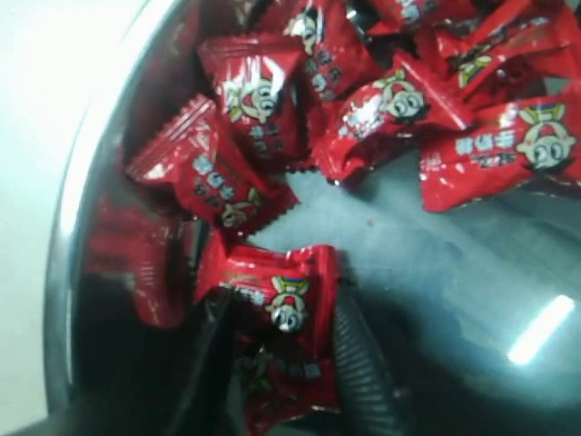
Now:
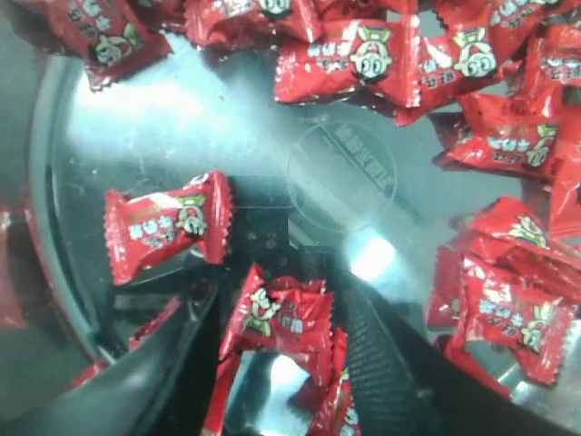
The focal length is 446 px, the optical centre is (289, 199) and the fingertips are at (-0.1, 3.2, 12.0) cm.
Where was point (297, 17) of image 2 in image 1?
[437, 110]
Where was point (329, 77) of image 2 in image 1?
[492, 175]
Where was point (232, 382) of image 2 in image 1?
out of view
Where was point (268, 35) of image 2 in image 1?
[405, 142]
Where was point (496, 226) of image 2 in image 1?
out of view
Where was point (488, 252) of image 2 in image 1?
out of view
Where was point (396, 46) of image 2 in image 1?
[576, 121]
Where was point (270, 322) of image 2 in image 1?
out of view
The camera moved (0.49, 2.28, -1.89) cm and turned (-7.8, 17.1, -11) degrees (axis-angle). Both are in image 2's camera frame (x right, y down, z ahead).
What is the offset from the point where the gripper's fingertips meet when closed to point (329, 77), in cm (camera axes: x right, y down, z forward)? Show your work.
Same point in image 1: (492, 175)
Lens distortion: small
Corrected for the turn = (492, 175) rotated by (7.8, -17.1, 11) degrees = (355, 142)
Disparity in y = 142 − 77 = 65 px
Pixels from centre = 142 − 199 = -57 px
Depth = (focal length × move down − pixels from centre × move ahead) ÷ disparity = (446 × 2.28 − (-57) × (-1.89)) ÷ 65 = (1016.88 − 107.73) ÷ 65 = 909.15 ÷ 65 = 14.0 cm
Right of the camera = (x − centre x) × depth ÷ focal length = (329 − 289) × 14.0 ÷ 446 = 1.3 cm
Down from the camera = (y − centre y) × depth ÷ focal length = (77 − 199) × 14.0 ÷ 446 = -3.8 cm
From the fingertips = (right, down, depth) − fingertips = (1.3, -3.8, 14.0) − (-0.1, 3.2, 12.0) = (1.4, -7.0, 2.0) cm
If I closed now, would that point be between the fingertips? no
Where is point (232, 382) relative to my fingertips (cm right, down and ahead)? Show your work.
Same point in image 1: out of view, so can't triangulate
Depth by eye ≈ 14.4 cm
Right of the camera = (x − centre x) × depth ÷ focal length = (232 − 289) × 14.4 ÷ 446 = -1.8 cm
Down from the camera = (y − centre y) × depth ÷ focal length = (382 − 199) × 14.4 ÷ 446 = 5.9 cm
From the fingertips = (right, down, depth) − fingertips = (-1.8, 5.9, 14.4) − (-0.1, 3.2, 12.0) = (-1.7, 2.7, 2.4) cm
If I closed now, would that point be between the fingertips? no
